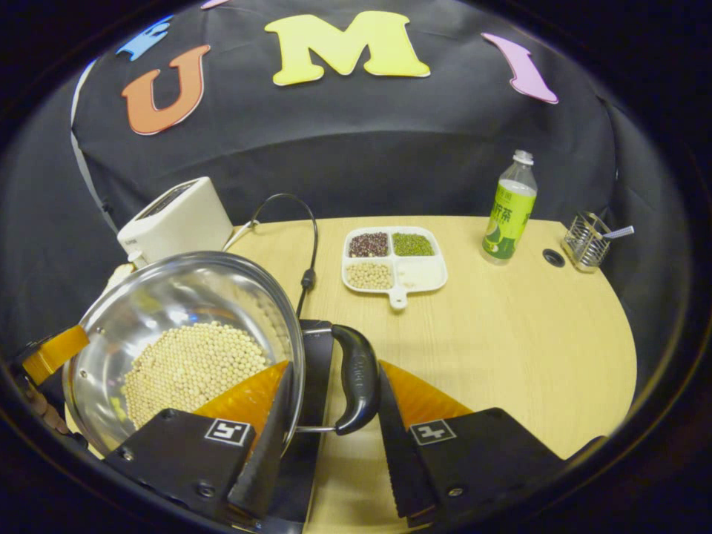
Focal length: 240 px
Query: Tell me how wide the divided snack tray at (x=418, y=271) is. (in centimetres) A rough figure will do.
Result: approximately 16 cm
